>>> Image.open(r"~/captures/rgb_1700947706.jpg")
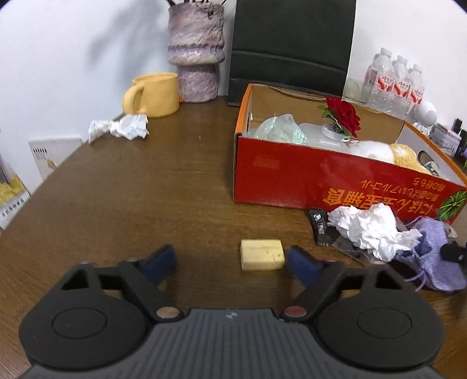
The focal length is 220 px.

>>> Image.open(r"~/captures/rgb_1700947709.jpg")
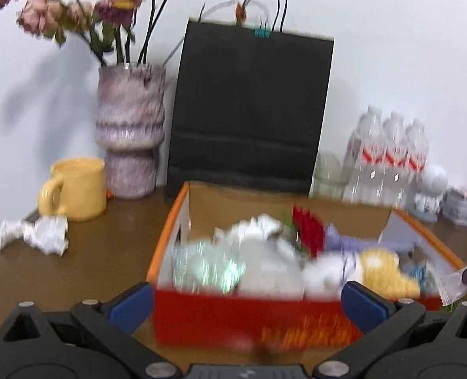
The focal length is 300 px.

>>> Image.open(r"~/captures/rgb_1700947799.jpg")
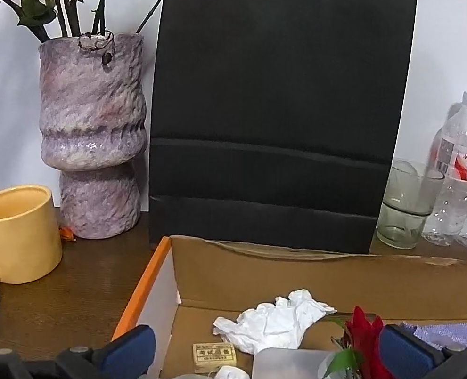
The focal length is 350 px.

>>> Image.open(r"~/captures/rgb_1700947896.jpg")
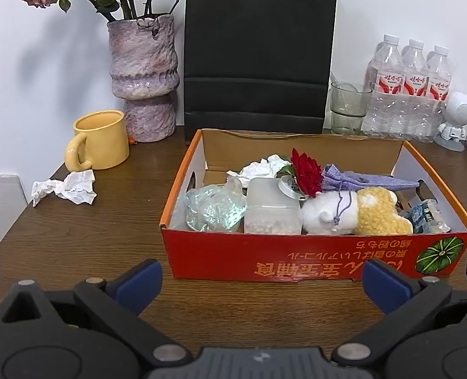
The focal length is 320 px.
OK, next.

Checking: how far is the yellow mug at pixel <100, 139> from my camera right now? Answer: 47.6 cm
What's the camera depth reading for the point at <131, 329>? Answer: 6.9 cm
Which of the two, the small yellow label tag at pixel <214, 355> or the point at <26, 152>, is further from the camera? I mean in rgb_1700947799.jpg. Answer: The point at <26, 152>
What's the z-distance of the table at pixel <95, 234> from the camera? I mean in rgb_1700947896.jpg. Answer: 37.3 cm
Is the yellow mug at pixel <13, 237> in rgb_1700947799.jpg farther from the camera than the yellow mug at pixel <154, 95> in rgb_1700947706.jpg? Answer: No
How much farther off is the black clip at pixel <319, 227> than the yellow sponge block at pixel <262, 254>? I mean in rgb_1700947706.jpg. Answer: 3.2 cm
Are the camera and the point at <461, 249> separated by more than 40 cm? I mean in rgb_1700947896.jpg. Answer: No
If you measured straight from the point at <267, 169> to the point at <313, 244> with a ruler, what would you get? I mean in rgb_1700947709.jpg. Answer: 24.0 cm
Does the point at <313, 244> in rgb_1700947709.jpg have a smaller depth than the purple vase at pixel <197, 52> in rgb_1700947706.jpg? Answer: Yes
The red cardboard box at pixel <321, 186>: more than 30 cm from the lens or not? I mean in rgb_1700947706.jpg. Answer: No
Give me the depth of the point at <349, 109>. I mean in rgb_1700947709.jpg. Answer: 58.2 cm
